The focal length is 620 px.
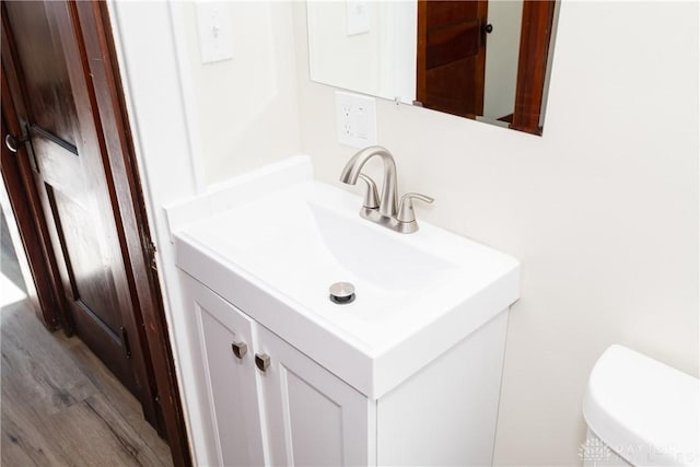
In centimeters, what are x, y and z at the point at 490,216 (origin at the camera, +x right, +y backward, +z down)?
(28, -123, -3)

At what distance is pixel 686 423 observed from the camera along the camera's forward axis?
0.93m

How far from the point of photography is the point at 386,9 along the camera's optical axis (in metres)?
1.29

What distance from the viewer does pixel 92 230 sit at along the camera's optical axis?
185 cm

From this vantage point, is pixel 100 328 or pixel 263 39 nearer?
pixel 263 39

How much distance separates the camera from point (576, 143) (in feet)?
3.42

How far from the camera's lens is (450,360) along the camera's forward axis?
1.17 meters

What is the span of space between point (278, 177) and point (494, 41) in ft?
2.08

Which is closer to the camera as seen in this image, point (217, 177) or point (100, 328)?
point (217, 177)

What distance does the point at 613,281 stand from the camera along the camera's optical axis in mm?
1083

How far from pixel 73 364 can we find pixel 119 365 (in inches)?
11.6

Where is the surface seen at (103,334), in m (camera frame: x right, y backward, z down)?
(-0.85, -2.15, 0.35)

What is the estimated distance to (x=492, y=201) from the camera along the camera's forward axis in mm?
1214

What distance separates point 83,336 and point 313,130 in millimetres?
1429

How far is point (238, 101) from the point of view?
1413 millimetres

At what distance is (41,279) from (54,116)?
0.88 metres

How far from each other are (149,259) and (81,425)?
37.2 inches

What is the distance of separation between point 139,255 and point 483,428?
88 cm

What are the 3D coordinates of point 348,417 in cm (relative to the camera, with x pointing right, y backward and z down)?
(0, -108, 32)

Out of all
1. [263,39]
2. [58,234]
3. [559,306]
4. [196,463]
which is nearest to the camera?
[559,306]

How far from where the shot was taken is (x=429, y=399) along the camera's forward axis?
1.16 metres

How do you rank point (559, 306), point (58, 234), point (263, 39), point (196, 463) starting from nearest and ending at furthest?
point (559, 306), point (263, 39), point (196, 463), point (58, 234)

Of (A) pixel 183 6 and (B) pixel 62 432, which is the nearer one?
(A) pixel 183 6
